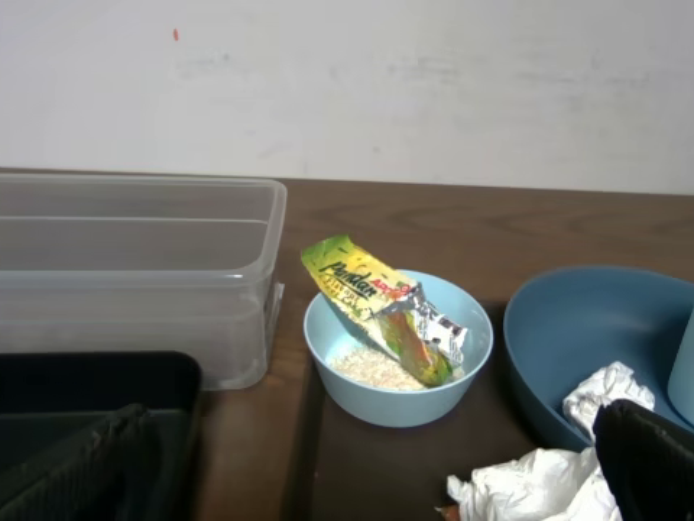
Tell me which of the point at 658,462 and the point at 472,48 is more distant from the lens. That would be the point at 472,48.
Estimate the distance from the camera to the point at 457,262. That's 452 millimeters.
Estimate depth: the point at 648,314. Somewhere near 344 millimeters.
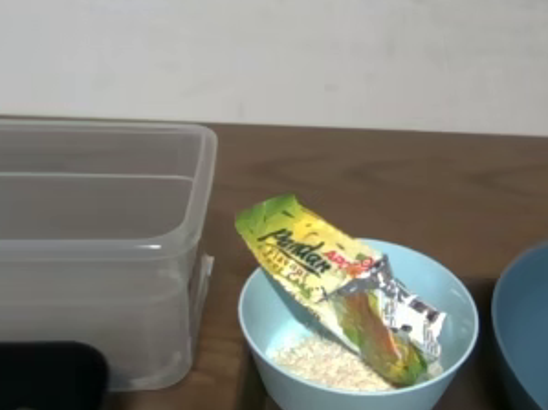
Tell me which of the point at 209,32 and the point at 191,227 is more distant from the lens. That would be the point at 209,32.
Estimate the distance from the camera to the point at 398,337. That's 258 millimeters.
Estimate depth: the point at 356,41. Somewhere near 567 millimeters.
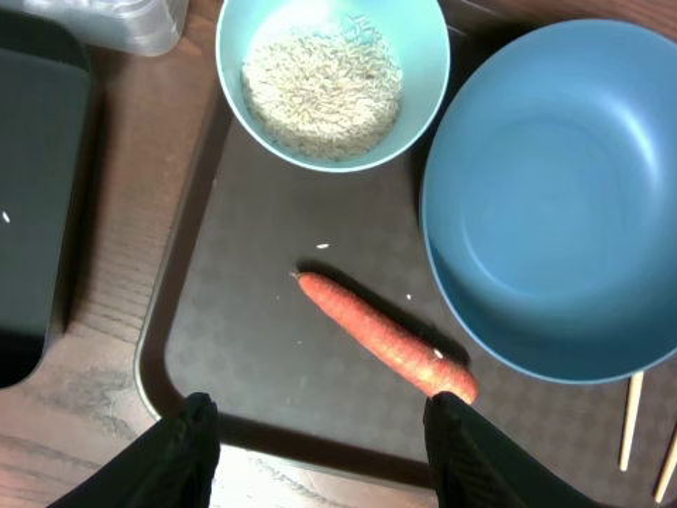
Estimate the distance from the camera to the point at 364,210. That's 285 millimeters.
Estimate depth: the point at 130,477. Somewhere near 59 millimeters.
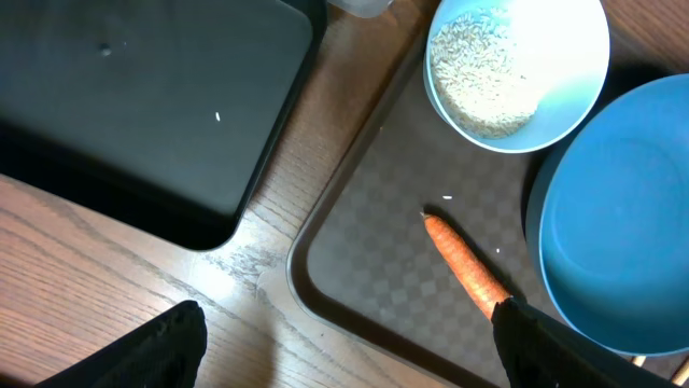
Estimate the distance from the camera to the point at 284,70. That's 251 millimeters.
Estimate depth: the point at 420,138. Somewhere near 266 millimeters.
